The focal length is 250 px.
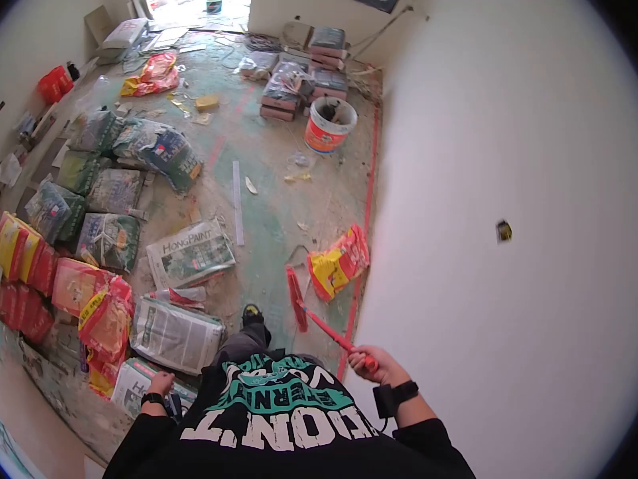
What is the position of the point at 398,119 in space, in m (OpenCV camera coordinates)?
(0.668, -0.986, 1.779)

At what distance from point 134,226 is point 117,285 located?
0.395 meters

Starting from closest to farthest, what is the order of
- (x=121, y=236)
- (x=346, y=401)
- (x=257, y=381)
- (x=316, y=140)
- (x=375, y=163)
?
(x=346, y=401) → (x=257, y=381) → (x=121, y=236) → (x=316, y=140) → (x=375, y=163)

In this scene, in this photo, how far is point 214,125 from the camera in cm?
170.5

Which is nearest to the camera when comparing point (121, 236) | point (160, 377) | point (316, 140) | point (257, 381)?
point (257, 381)

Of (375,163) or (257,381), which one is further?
(375,163)

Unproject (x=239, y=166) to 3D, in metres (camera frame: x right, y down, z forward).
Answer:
(-0.549, -0.512, 1.604)

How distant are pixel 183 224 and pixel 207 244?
0.259m

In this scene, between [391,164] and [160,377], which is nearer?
[160,377]

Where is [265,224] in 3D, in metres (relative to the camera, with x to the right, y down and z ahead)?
(-0.335, -0.093, 1.512)

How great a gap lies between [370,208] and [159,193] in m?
1.528

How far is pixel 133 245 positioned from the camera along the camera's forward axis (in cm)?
118.7

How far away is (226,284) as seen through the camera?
1.326m

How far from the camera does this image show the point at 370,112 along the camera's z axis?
2.173m

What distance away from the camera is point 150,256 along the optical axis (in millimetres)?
1173

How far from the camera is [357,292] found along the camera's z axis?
1.554 metres

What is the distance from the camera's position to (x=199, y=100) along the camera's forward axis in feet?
5.674

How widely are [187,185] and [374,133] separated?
164.5cm

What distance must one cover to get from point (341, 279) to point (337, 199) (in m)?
0.578

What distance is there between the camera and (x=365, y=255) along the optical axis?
5.241 ft

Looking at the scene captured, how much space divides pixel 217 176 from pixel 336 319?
1237 mm

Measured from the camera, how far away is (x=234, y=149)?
162.4 cm

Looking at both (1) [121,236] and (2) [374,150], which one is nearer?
(1) [121,236]
